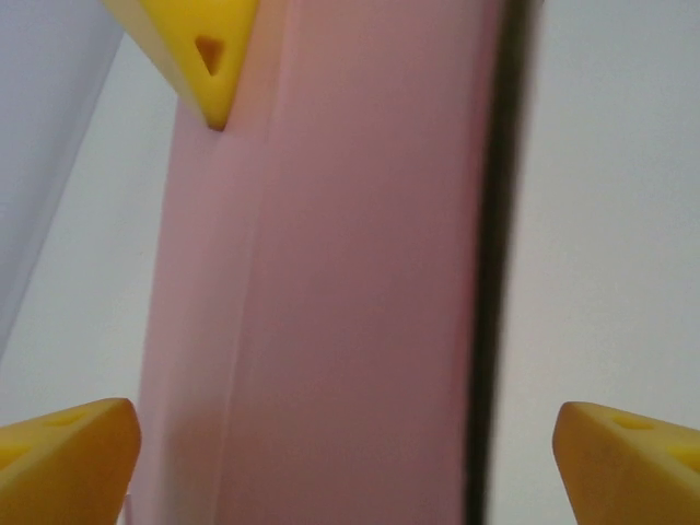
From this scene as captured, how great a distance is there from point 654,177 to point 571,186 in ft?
0.12

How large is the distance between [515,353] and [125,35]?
0.58 m

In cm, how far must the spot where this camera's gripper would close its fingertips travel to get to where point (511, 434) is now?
15.5

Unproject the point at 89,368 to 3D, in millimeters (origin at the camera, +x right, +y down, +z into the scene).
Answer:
(-223, 91, 368)

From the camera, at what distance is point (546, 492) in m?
0.20

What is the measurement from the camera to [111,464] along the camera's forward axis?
0.08 m

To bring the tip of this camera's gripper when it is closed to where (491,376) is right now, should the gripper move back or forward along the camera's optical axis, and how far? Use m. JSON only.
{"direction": "forward", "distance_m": 0.133}

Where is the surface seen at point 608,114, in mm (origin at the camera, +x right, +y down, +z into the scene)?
(146, -83, 237)

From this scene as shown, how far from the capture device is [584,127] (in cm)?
24.1

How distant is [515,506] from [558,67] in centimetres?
24.8

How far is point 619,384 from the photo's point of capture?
7.77 inches

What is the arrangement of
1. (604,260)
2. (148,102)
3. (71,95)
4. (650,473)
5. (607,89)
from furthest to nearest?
1. (71,95)
2. (148,102)
3. (607,89)
4. (604,260)
5. (650,473)

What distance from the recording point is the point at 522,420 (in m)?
0.21

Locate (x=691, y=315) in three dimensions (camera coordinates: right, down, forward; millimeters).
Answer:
(156, 24, 192)

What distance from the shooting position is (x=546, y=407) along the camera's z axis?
0.690ft

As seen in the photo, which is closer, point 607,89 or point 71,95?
point 607,89

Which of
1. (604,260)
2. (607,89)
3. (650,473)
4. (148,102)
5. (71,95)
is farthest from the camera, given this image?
(71,95)

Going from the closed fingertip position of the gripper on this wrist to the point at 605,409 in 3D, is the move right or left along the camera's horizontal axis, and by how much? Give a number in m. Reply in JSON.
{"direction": "right", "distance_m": 0.050}

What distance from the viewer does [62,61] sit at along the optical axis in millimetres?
505

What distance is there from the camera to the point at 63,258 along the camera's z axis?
1.431ft

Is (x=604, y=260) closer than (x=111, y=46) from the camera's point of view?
Yes

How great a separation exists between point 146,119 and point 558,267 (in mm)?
417

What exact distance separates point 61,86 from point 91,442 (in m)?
0.58

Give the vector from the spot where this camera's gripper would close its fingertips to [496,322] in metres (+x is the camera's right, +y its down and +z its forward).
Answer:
(0.080, -0.002, 0.140)

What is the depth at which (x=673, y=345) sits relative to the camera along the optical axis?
0.630 ft

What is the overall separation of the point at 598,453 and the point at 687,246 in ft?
0.56

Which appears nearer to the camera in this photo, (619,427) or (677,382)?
(619,427)
